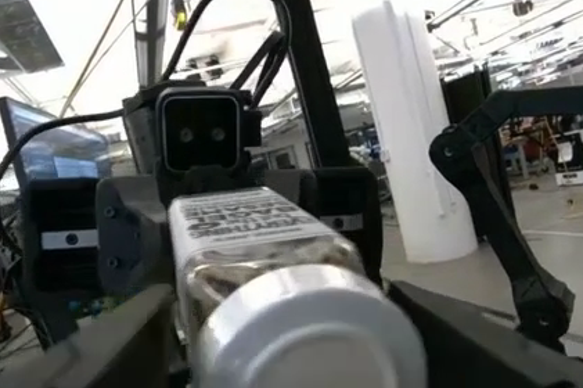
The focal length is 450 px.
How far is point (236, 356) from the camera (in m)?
0.08
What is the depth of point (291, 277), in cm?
8.3
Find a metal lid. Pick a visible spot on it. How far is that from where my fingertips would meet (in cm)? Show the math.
Where the fingertips would meet: pixel (281, 300), depth: about 11.0 cm
Metal lid: pixel (310, 362), depth: about 7.7 cm
Ahead = object depth - fingertip depth = 7.7 - 11.0 = -3.3 cm
Right of the fingertips: about 0.2 cm
Down from the fingertips: about 0.5 cm
Distance = sqrt(ahead^2 + right^2 + down^2) = sqrt((-3.3)^2 + 0.2^2 + 0.5^2) = 3.3 cm
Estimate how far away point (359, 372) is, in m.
0.08
